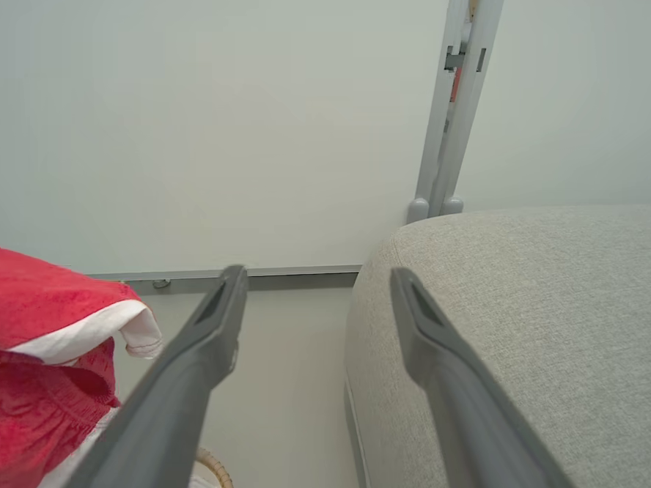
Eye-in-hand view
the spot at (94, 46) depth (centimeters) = 52
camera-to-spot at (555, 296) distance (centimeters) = 30
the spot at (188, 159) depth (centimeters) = 63
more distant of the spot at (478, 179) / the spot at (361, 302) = spot at (478, 179)
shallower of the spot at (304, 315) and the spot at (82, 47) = spot at (82, 47)
